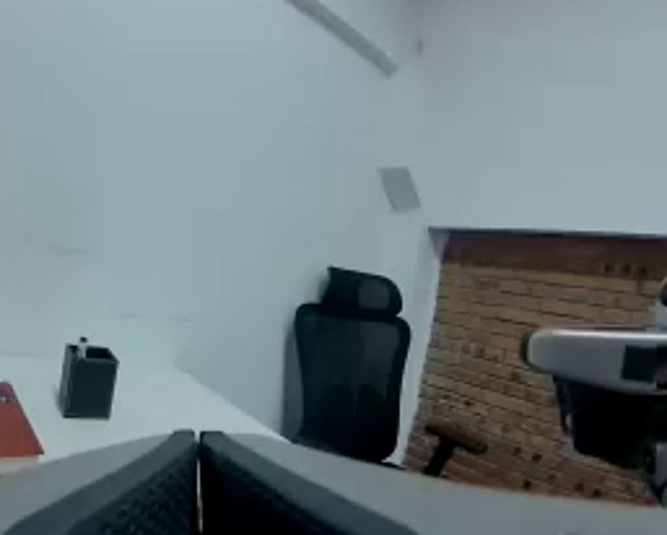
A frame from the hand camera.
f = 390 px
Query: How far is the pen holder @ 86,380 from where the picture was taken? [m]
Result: Maybe 0.570 m.
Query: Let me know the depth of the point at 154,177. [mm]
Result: Roughly 958 mm from the viewpoint.
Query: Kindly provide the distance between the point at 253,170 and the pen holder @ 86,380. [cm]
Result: About 85.6 cm.
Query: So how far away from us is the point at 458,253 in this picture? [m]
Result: 1.920 m from the camera.
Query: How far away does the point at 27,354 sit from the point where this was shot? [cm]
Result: The point at 27,354 sits about 73.1 cm away.
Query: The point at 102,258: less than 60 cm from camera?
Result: no
